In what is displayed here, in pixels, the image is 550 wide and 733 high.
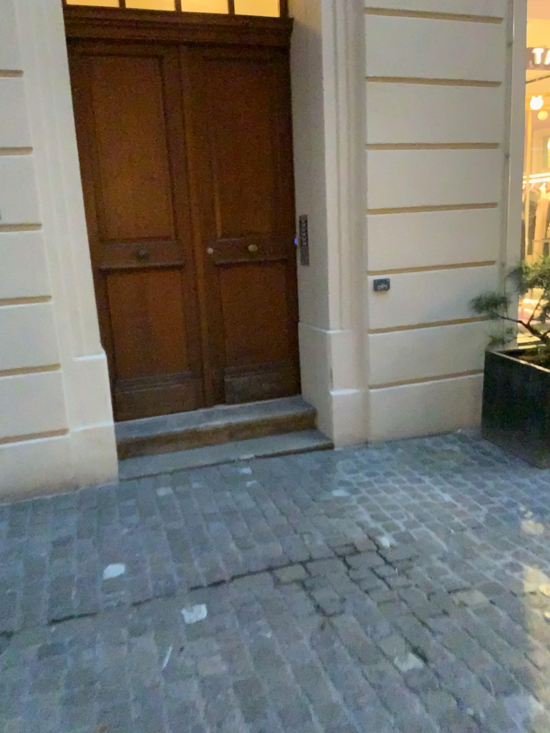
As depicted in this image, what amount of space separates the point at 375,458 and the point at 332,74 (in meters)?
2.32

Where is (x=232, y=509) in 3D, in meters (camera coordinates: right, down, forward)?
(-0.22, 0.79, 3.19)

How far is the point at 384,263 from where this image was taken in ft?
12.7

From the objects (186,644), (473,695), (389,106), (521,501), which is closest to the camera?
(473,695)

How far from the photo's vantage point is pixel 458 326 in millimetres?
4156

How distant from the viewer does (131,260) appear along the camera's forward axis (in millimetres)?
3959

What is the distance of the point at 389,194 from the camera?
12.5 feet

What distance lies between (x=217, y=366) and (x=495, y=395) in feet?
6.12

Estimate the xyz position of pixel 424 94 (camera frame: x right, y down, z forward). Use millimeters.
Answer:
(922, -1622, 3768)

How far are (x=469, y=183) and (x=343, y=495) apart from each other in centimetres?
219

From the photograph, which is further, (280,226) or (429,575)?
(280,226)

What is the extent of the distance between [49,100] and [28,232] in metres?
0.68

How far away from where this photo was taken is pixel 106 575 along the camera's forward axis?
2.62m

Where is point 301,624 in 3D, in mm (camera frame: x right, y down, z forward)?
(97, 957, 2209)

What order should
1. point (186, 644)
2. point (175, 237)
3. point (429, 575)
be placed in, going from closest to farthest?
point (186, 644)
point (429, 575)
point (175, 237)

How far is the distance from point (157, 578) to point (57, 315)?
5.06 feet

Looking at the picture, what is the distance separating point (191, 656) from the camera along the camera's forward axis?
81.7 inches

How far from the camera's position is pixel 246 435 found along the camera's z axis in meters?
4.12

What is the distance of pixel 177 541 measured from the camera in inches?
114

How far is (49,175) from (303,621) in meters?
2.49

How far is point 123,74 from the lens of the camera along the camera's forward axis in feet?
12.3

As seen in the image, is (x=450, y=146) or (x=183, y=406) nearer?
(x=450, y=146)
